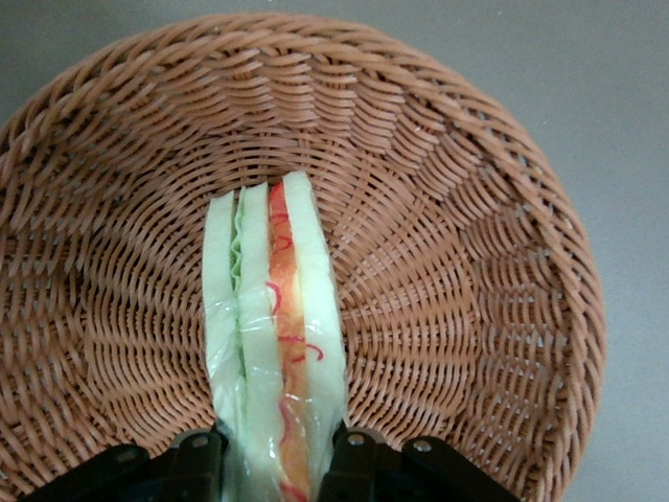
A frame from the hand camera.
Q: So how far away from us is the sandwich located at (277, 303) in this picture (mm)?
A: 145 mm
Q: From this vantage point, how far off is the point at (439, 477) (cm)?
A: 10.1 cm
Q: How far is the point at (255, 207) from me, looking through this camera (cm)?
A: 17.0 cm
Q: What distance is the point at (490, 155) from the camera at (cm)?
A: 16.3 cm
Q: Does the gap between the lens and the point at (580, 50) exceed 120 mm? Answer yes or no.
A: yes
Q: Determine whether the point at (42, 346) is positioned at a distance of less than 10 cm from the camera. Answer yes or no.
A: no
